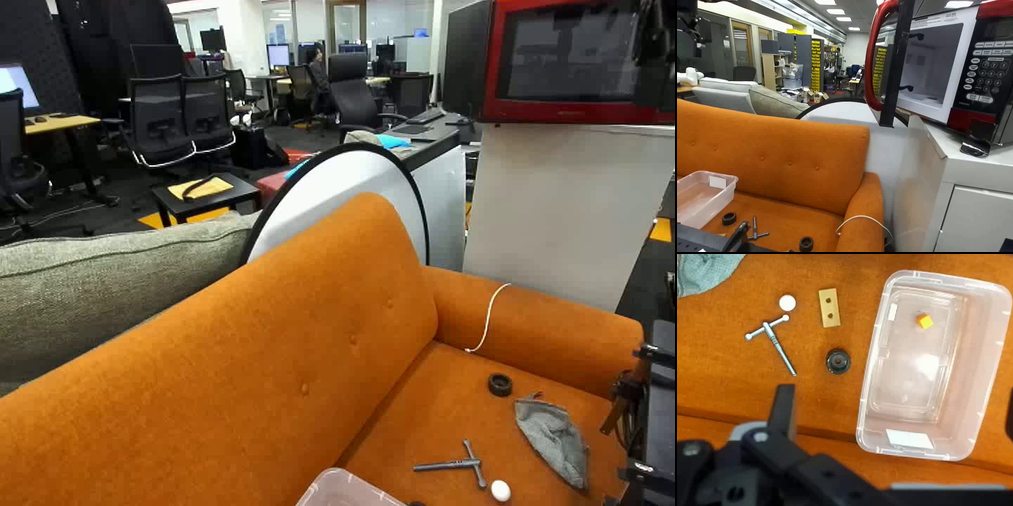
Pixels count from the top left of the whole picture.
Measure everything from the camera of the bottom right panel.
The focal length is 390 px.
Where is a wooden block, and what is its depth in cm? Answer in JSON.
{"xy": [829, 308], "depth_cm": 89.7}
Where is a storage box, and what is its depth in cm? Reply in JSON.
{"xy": [985, 356], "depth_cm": 86.2}
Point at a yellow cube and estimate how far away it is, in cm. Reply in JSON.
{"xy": [925, 321], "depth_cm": 90.2}
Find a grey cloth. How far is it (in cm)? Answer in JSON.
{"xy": [705, 258], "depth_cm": 85.2}
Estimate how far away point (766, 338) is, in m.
0.92
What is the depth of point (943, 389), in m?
0.98
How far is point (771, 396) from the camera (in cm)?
96.4
